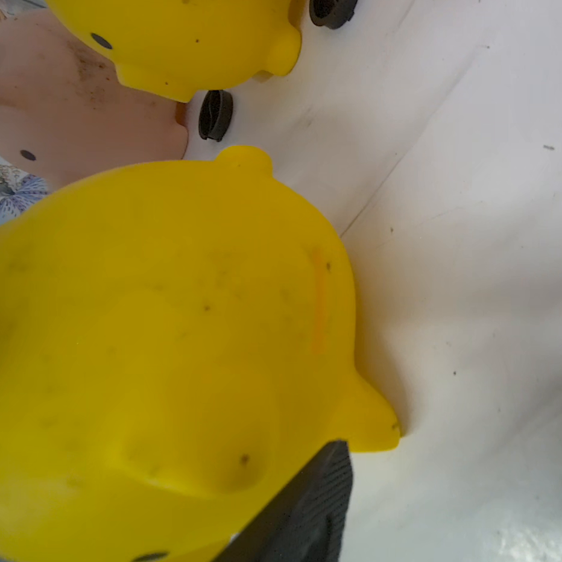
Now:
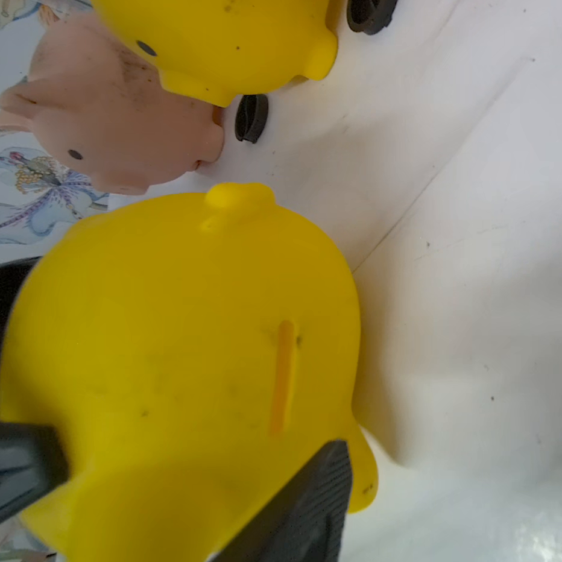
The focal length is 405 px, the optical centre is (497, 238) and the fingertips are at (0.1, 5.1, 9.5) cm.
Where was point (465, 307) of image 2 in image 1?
[430, 285]
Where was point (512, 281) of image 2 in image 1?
[473, 257]
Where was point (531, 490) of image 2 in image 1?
[493, 455]
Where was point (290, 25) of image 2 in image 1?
[251, 18]
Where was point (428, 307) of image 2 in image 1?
[397, 286]
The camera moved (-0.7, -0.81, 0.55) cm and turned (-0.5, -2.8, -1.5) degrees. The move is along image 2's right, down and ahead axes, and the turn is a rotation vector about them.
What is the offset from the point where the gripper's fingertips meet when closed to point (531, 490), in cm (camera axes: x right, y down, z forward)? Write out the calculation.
Match in image 1: (493, 455)
Lens distortion: small
Without the rotation = (493, 455) rotated by (0.5, 2.8, 1.5) degrees = (507, 451)
Parallax in y = 451 - 490 = -39 px
Pixels from centre = 451 - 238 = 213 px
Depth = (focal length * move down - pixels from centre * move ahead) / parallax = (405 * (-0.81) - 213 * 0.55) / (-39) = (-328.05 - 117.15) / (-39) = -445.2 / (-39) = 11.4 cm
Right of the camera ~ 1.0 cm
Down from the camera ~ 6.6 cm
Offset = (right, down, depth) - fingertips = (1.0, 6.6, 11.4) - (0.1, 5.1, 9.5) = (0.9, 1.5, 1.9) cm
Between the fingers? no
